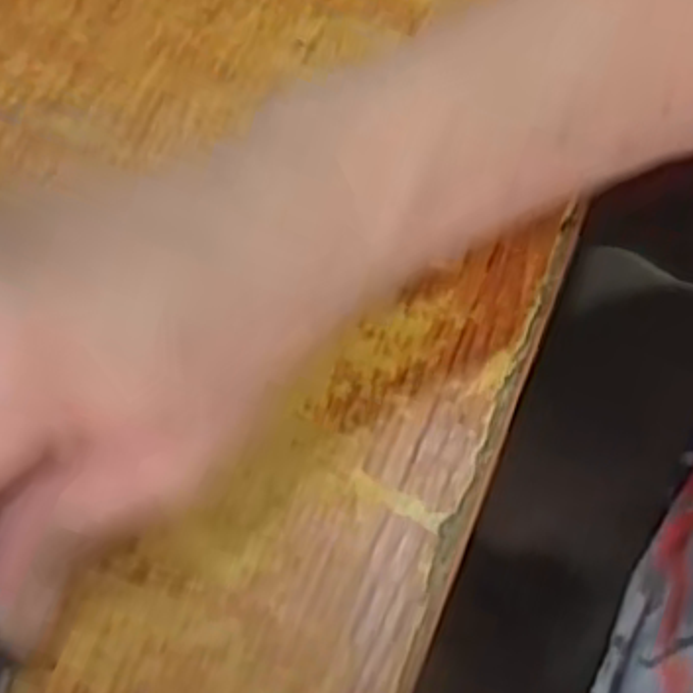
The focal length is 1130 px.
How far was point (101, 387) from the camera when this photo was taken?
22.3cm

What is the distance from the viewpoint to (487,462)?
290 mm

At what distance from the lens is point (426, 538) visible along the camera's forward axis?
28.1 cm

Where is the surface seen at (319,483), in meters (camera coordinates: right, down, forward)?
(-0.007, 0.035, 0.288)

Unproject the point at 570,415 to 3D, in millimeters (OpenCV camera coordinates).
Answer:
(91, 28, 455)

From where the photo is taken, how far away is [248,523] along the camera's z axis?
0.285 m

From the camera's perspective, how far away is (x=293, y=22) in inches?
14.05

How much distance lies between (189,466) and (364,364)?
0.079m

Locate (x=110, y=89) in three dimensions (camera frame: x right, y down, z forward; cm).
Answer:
(-7.0, -7.7, 34.4)

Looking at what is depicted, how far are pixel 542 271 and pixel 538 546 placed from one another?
20.3cm

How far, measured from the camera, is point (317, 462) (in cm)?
29.1

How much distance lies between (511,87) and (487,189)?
24 mm

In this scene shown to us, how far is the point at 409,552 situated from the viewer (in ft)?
0.916

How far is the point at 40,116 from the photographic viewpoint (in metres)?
0.340

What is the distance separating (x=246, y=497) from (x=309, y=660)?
44mm

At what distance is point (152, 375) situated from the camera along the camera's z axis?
0.224 meters

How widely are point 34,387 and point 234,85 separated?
155mm

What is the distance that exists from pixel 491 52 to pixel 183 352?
0.327ft
